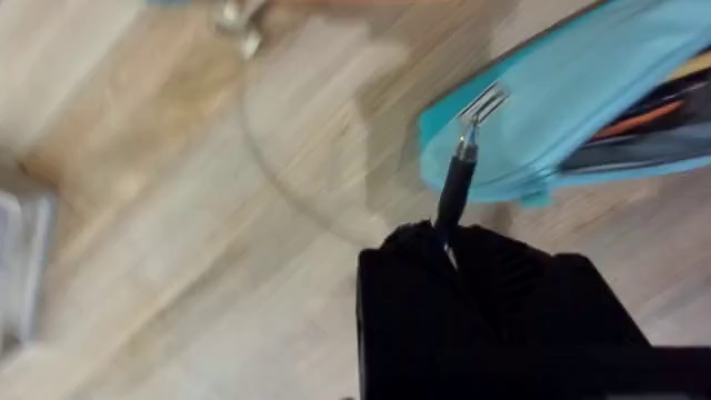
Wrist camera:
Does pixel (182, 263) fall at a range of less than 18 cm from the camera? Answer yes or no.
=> no
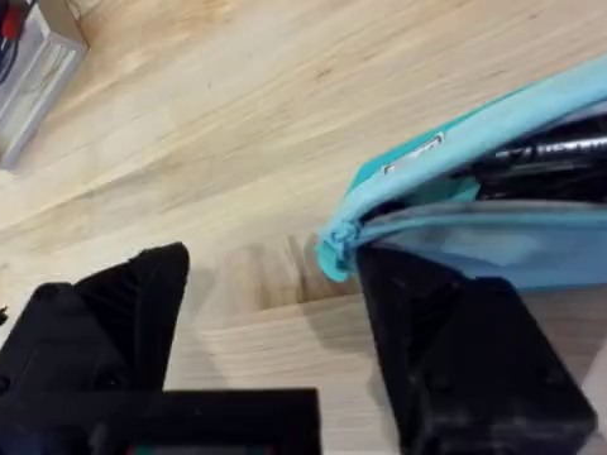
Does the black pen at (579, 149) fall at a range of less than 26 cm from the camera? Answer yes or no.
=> yes
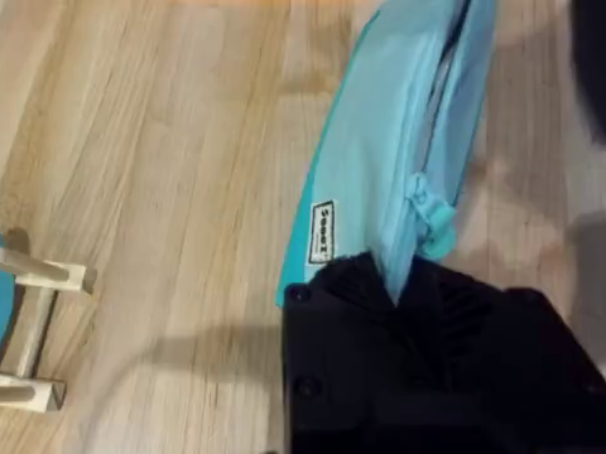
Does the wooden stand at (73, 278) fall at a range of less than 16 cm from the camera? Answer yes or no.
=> no
